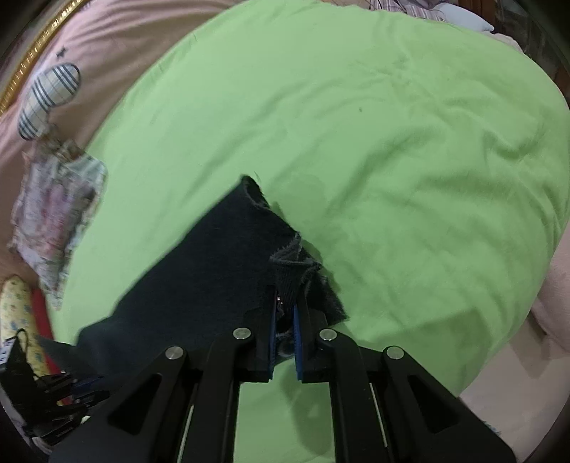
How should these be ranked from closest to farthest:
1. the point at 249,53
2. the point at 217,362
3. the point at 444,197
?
1. the point at 217,362
2. the point at 444,197
3. the point at 249,53

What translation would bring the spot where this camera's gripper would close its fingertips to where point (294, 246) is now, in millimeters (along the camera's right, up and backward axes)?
(6, 29, -1)

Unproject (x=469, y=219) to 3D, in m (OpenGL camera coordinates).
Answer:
(0.112, 0.009, -0.095)

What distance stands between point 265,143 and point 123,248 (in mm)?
242

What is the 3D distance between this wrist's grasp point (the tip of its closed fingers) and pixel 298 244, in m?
0.032

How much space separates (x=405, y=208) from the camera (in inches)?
4.71

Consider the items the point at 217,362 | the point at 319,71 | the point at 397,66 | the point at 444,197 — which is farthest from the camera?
the point at 319,71

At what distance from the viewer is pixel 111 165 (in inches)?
12.91

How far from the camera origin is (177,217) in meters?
0.208

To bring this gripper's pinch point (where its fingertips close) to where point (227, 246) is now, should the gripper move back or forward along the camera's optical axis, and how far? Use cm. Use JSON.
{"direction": "forward", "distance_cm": 3.5}

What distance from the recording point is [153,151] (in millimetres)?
268

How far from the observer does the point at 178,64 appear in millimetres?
313

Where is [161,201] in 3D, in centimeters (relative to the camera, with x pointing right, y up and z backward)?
(-14.3, 3.9, -22.9)

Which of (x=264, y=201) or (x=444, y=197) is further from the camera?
(x=264, y=201)

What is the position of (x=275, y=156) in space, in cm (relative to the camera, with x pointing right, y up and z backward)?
(-0.6, 6.6, -17.5)

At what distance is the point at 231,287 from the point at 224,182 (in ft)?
0.313

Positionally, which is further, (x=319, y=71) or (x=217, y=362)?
(x=319, y=71)

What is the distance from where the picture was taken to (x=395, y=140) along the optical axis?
13.0cm

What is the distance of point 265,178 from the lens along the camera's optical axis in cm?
17.2

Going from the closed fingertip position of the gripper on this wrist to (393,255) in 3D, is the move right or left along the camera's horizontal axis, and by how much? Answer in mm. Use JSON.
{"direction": "right", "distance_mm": 64}

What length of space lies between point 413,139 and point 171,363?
0.183 m

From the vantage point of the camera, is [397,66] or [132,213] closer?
[397,66]

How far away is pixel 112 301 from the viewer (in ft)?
0.797

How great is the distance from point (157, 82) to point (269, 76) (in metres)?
0.304

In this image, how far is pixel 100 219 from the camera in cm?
31.6

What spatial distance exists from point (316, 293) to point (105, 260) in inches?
13.67

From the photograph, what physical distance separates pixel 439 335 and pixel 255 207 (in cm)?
15.0
